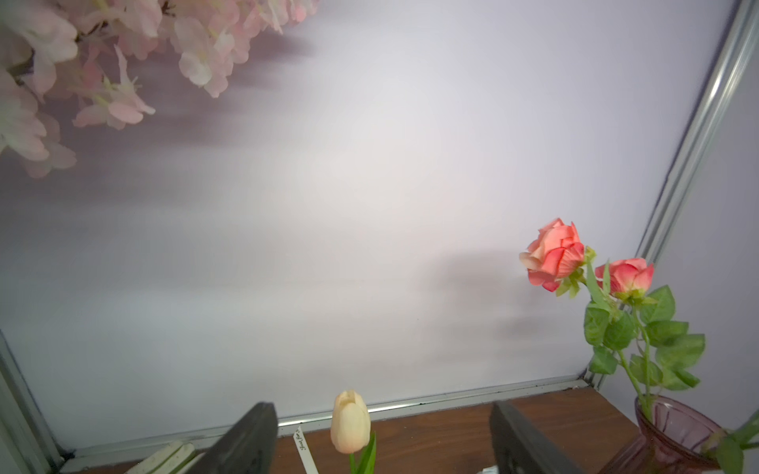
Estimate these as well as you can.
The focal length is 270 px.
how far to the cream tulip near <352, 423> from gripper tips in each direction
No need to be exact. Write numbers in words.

Left two centimetres, down twelve centimetres, forward seven centimetres.

